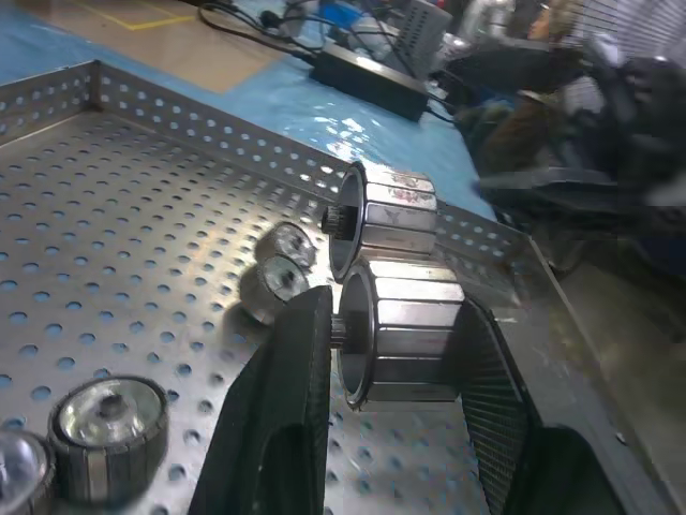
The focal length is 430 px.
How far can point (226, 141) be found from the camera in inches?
13.58

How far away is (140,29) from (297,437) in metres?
0.635

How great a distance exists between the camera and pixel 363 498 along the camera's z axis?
16.8cm

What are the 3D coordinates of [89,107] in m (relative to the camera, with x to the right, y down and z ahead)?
(-0.201, -0.119, 0.328)

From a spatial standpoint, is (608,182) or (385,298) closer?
(385,298)

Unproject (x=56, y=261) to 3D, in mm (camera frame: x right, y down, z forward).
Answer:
(-140, 1, 202)

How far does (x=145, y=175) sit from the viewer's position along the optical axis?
0.290m

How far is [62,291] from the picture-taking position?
19.1cm

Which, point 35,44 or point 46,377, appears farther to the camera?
point 35,44

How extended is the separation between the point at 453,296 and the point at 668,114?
15.9cm

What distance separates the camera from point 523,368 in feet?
0.210

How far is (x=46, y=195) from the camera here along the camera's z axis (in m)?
0.238

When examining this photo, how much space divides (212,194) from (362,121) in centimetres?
33.2

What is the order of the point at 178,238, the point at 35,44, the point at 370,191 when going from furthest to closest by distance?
1. the point at 35,44
2. the point at 178,238
3. the point at 370,191

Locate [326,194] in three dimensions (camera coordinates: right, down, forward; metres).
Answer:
(-0.015, -0.054, 0.360)

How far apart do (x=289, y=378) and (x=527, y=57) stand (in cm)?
20.7

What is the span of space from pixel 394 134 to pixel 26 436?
1.788 ft

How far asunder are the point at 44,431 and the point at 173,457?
44mm

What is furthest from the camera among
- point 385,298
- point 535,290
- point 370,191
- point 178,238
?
point 535,290

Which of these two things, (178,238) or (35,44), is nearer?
(178,238)

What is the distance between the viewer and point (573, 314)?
287 millimetres

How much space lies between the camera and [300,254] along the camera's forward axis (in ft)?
0.809

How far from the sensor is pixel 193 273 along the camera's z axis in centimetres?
23.4
